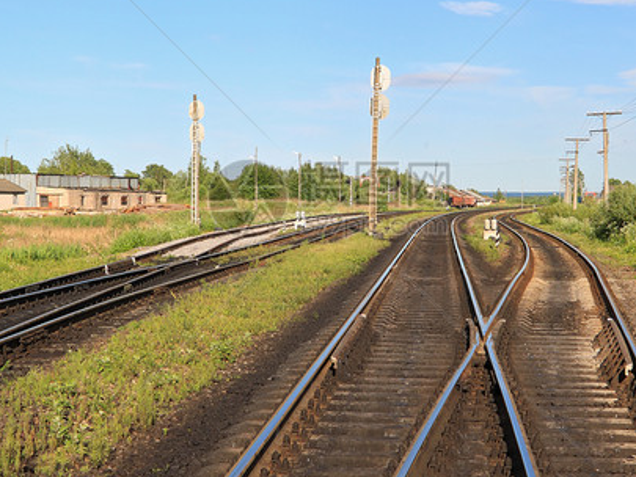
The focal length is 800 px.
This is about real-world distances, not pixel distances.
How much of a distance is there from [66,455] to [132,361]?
138 inches

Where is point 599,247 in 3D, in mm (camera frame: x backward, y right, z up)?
(-34787, 12197, -369)

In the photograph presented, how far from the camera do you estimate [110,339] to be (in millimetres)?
12252

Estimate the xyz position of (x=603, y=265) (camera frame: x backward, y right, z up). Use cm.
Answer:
(-2553, 909, -87)

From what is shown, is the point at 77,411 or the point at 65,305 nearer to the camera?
the point at 77,411

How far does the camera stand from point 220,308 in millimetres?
15092

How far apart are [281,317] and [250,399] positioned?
212 inches

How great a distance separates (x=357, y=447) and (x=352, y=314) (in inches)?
255

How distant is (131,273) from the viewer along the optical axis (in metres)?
21.6

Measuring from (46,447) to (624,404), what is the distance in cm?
614

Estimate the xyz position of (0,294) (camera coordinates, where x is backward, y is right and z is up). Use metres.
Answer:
(-16.85, -6.57, -1.15)

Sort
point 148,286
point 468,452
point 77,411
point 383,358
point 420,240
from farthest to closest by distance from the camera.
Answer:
point 420,240, point 148,286, point 383,358, point 77,411, point 468,452

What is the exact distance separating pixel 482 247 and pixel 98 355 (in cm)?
2304

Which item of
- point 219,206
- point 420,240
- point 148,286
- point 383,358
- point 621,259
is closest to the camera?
point 383,358

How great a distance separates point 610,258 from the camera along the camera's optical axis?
29054 mm

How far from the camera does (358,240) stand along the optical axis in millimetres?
33615

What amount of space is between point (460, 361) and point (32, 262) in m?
18.8

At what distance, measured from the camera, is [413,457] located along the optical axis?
642 cm

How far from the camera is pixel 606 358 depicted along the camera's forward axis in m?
11.3

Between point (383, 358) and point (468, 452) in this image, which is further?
point (383, 358)

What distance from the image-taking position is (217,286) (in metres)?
18.6

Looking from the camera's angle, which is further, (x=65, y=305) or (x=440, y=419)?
(x=65, y=305)

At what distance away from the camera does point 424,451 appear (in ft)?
22.3
